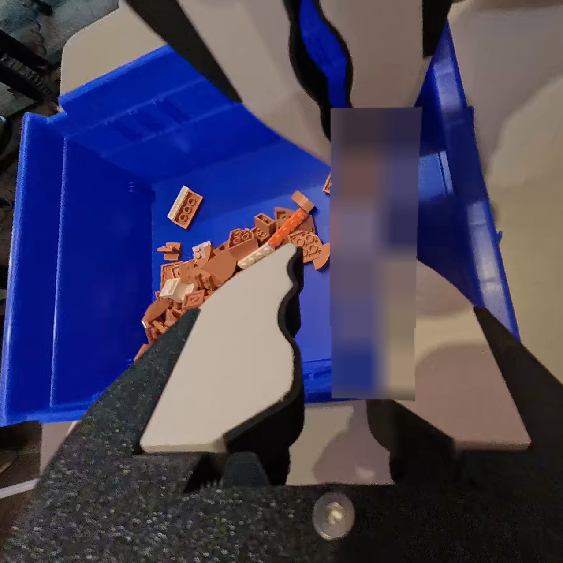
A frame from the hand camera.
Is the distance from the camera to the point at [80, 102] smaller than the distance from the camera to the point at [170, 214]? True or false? true
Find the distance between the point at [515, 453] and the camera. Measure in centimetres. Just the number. 5.6
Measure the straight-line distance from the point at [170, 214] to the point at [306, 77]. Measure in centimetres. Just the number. 24.9
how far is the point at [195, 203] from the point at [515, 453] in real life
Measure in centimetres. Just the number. 31.2
